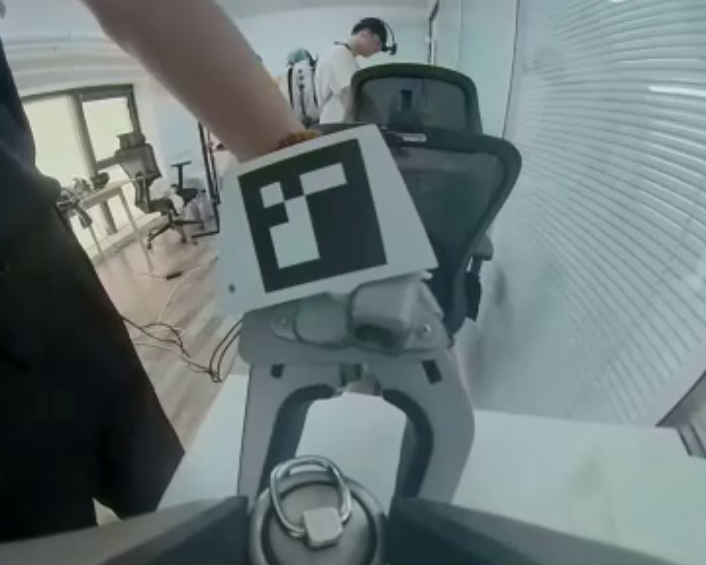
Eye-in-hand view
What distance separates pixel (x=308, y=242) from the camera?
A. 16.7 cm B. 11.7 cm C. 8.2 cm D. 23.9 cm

B. 11.7 cm

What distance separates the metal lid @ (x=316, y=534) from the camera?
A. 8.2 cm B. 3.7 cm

A. 8.2 cm

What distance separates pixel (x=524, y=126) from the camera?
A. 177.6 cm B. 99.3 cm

B. 99.3 cm

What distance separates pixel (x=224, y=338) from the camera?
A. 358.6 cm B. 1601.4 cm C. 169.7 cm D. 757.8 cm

C. 169.7 cm

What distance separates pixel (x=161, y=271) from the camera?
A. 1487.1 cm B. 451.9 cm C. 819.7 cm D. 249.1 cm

D. 249.1 cm

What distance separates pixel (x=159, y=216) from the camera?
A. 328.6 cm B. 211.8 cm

A. 328.6 cm

